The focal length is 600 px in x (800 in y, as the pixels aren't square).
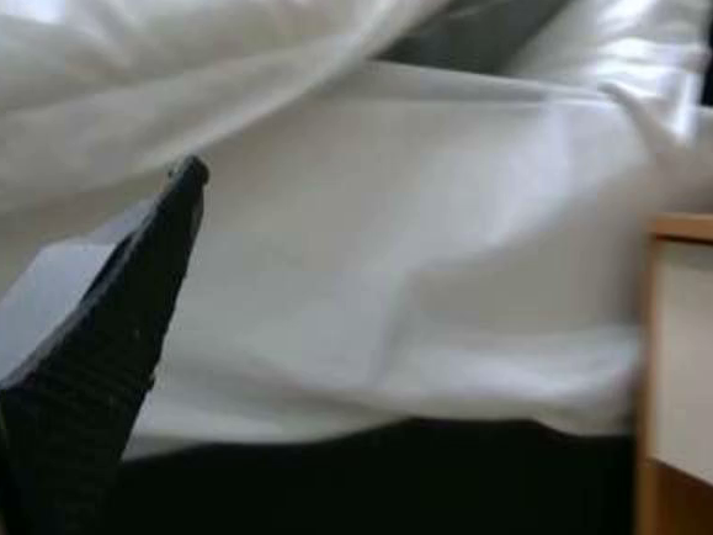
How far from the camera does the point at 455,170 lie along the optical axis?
452 mm

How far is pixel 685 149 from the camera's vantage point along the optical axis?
519 millimetres

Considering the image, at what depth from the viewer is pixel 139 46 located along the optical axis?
12.76 inches

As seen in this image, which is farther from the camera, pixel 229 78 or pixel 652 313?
pixel 652 313

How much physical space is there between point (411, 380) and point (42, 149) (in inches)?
9.91

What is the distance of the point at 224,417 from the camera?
38.3cm

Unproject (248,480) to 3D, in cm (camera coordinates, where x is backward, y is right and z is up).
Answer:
(-42.7, -7.3, -10.8)

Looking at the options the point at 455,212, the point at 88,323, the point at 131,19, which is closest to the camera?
the point at 88,323

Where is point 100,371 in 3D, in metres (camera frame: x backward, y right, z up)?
(-0.092, -0.037, -0.011)

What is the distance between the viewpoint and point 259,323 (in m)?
0.382

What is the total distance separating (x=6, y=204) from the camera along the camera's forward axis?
319 mm

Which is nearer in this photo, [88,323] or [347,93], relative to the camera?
[88,323]

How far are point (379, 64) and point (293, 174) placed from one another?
0.318 ft

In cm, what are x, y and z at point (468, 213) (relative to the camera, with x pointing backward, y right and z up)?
(-45.1, 8.6, 3.1)

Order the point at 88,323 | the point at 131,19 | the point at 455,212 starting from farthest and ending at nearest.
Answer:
the point at 455,212, the point at 131,19, the point at 88,323

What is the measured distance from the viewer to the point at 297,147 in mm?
391

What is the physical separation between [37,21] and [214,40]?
8.7 cm

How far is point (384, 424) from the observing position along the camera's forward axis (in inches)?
18.37

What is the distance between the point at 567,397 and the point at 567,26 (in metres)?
0.300

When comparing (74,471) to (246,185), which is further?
(246,185)

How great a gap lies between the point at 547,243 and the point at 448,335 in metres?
0.107

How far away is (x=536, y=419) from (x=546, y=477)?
49mm

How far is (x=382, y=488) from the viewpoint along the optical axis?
47.5 cm
